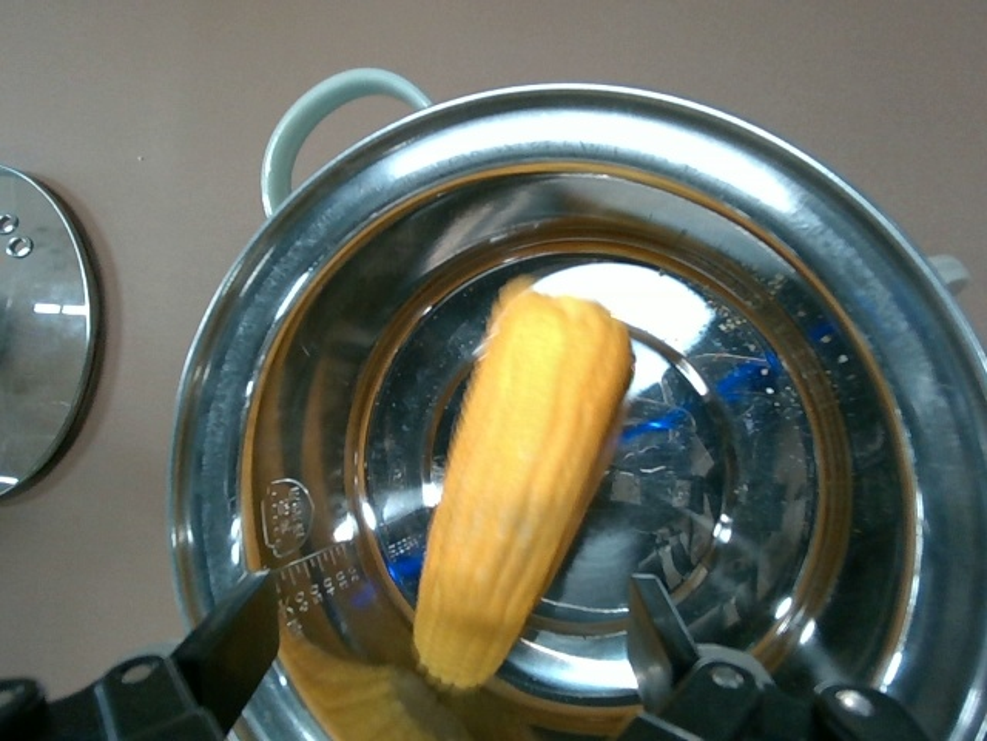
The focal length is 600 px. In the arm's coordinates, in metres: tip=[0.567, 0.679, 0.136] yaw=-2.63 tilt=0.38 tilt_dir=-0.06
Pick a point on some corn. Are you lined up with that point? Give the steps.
Corn: pixel (529, 459)
Going straight down, the gripper lands at: (498, 561)
Offset right in the picture ≈ 0.012 m
Offset up in the picture ≈ 0.033 m
Picture right, in the arm's axes = (cos(yaw), sin(yaw)) = (cos(-2.63), sin(-2.63)) = (-0.872, -0.490)
Picture up, in the arm's axes = (-sin(yaw), cos(yaw)) = (0.490, -0.872)
Move = offset right · picture right + offset up · picture up = 0.012 · (-0.872, -0.490) + 0.033 · (0.490, -0.872) = (0.006, -0.035) m
New position = tip + move = (0.567, 0.679) + (0.006, -0.035) = (0.573, 0.644) m
Distance to move = √(0.006² + (-0.035)²) = 0.036 m
Lined up (within 0.02 m)? 0.036 ≥ 0.02, so no
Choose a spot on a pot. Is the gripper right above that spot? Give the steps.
Pot: pixel (793, 482)
Going straight down, the gripper lands at: (498, 561)
Offset right in the picture ≈ 0.096 m
Offset up in the picture ≈ 0.022 m
Picture right, in the arm's axes = (cos(yaw), sin(yaw)) = (cos(-2.63), sin(-2.63)) = (-0.872, -0.490)
Picture up, in the arm's axes = (-sin(yaw), cos(yaw)) = (0.490, -0.872)
Move = offset right · picture right + offset up · picture up = 0.096 · (-0.872, -0.490) + 0.022 · (0.490, -0.872) = (-0.073, -0.066) m
New position = tip + move = (0.567, 0.679) + (-0.073, -0.066) = (0.494, 0.613) m
Distance to move = √((-0.073)² + (-0.066)²) = 0.098 m
Lined up (within 0.02 m)? 0.098 ≥ 0.02, so no
